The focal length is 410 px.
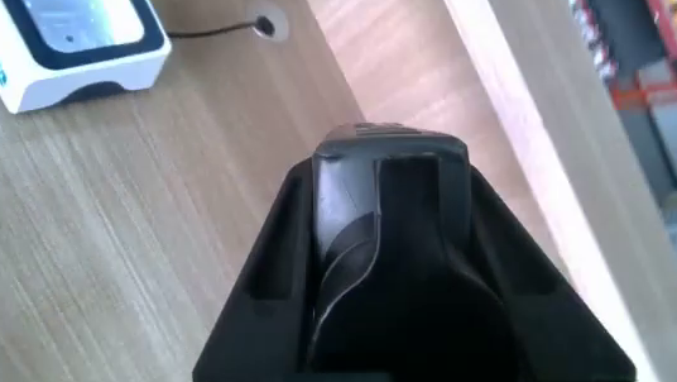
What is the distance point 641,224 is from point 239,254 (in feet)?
1.189

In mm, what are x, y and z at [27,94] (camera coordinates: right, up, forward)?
(-214, 67, 287)

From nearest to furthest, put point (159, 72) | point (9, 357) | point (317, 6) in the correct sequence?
point (9, 357), point (159, 72), point (317, 6)

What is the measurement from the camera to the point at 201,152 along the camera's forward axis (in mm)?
399

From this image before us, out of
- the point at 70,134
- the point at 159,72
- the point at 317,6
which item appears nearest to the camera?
the point at 70,134

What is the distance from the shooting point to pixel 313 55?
54.0cm

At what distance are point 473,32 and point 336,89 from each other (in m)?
0.300

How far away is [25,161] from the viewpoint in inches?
12.00

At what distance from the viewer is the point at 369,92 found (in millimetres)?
540

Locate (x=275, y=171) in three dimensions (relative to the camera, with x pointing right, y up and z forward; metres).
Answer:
(-0.067, 0.021, 0.448)

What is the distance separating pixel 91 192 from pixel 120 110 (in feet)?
0.257

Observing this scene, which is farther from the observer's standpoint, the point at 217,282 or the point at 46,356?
the point at 217,282

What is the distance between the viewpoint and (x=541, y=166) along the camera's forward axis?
270 millimetres

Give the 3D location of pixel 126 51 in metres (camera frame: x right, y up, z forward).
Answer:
(-0.159, 0.105, 0.314)

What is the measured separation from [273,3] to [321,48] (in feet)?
0.267

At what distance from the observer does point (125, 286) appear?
32.5 centimetres

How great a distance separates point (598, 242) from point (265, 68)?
37.5 centimetres

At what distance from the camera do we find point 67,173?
32.0cm

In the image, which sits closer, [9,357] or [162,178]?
[9,357]

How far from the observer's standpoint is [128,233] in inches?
13.26

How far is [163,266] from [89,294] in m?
0.057

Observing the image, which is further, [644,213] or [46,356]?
[644,213]

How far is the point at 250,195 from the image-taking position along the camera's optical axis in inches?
16.56
